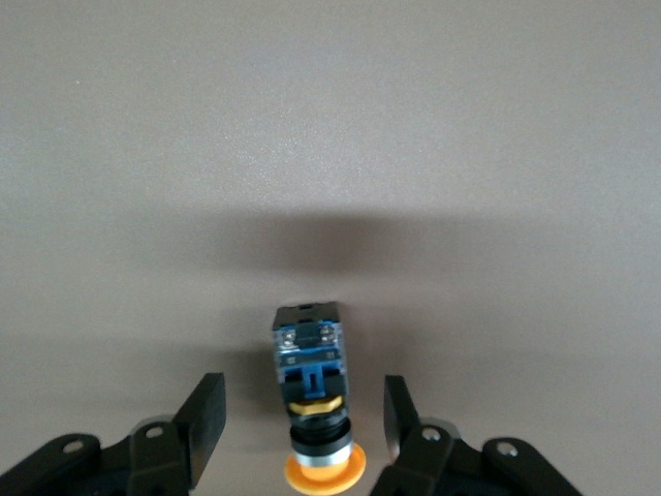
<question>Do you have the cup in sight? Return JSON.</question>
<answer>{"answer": false}</answer>
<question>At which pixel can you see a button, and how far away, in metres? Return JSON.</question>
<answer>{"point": [309, 397], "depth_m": 0.174}</answer>
